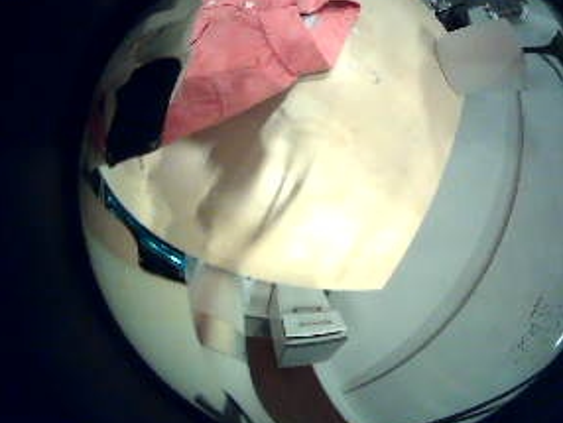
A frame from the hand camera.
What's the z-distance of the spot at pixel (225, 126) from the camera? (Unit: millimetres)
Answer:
Roughly 161 mm from the viewpoint.
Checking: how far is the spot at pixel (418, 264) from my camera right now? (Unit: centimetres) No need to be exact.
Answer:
About 49 cm from the camera.
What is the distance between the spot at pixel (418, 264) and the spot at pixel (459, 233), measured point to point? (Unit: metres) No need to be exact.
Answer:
Close to 0.25 m.
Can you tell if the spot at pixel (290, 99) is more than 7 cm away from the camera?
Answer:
Yep
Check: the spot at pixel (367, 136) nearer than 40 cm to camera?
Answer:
Yep
